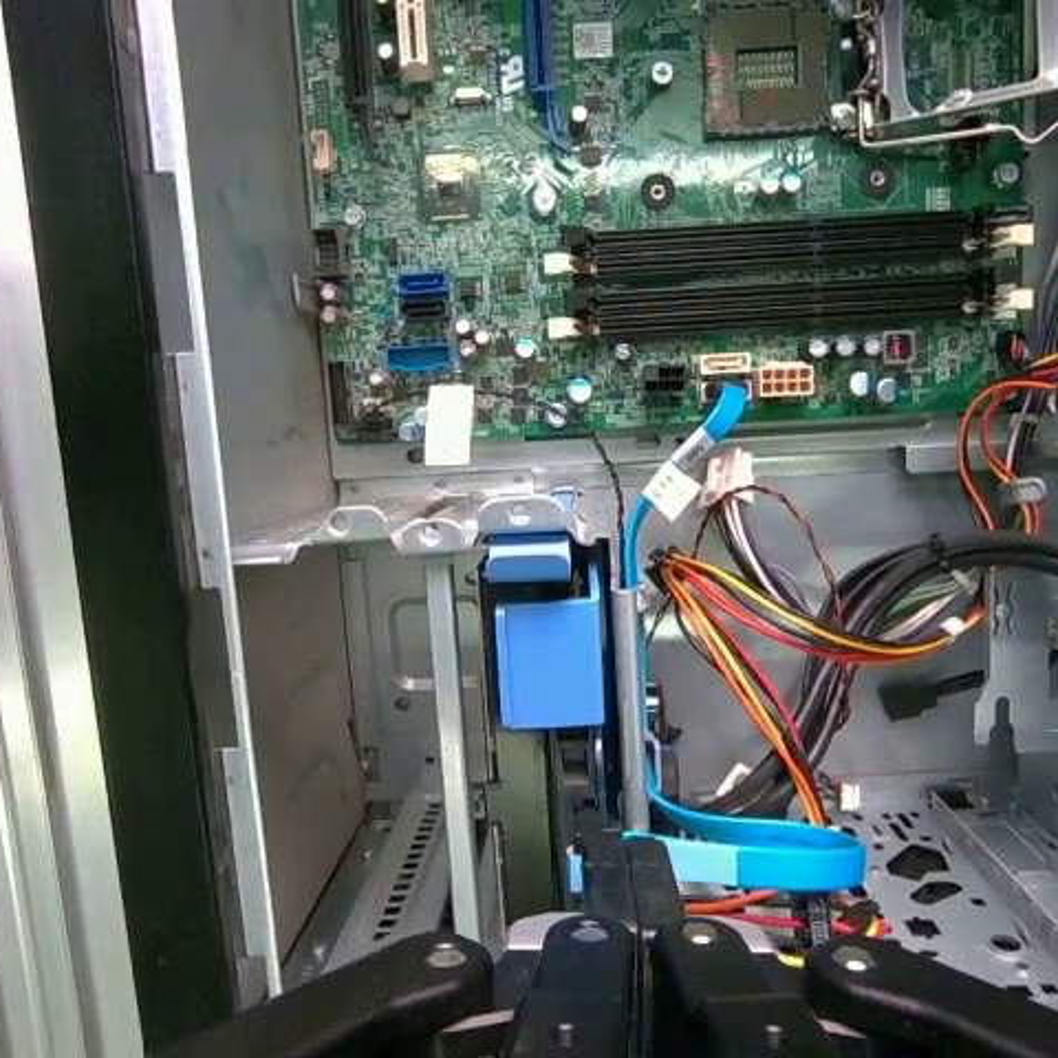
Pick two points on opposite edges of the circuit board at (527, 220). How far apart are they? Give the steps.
Physical size ≈ 21.0 cm
Edges: (311, 220), (922, 220)
Apparent size = 922 - 311 = 611 px
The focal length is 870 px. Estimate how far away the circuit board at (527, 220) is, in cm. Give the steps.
Distance from the camera = focal length · physical size / apparent size = 870 · 21.0 / 611 = 29.9 cm
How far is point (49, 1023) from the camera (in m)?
0.368
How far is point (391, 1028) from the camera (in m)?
0.097
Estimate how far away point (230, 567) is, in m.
0.167
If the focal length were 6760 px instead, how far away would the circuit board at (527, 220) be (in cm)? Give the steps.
Distance from the camera = focal length · physical size / apparent size = 6760 · 21.0 / 611 = 232.3 cm
